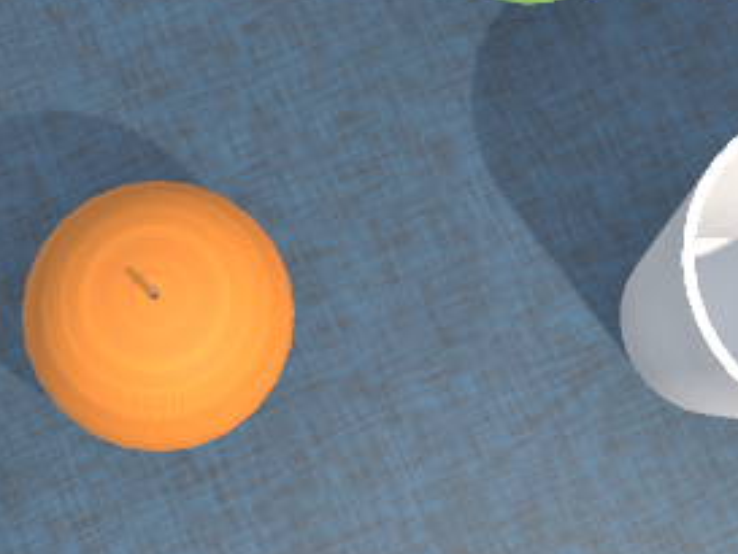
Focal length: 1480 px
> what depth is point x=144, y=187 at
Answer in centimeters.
approximately 44 cm
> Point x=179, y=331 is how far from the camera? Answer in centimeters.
approximately 42 cm
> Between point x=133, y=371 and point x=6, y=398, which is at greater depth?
point x=6, y=398
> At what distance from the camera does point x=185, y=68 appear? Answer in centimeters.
approximately 51 cm
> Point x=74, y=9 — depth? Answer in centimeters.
approximately 51 cm
